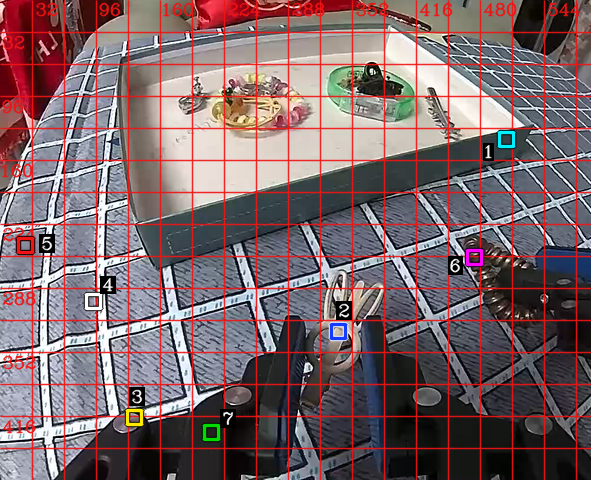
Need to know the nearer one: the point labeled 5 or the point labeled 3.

the point labeled 3

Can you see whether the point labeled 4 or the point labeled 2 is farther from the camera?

the point labeled 4

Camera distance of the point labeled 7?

2.6 in

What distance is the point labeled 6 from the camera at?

7.5 in

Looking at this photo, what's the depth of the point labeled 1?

9.1 in

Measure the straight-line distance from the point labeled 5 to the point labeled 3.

7.1 in

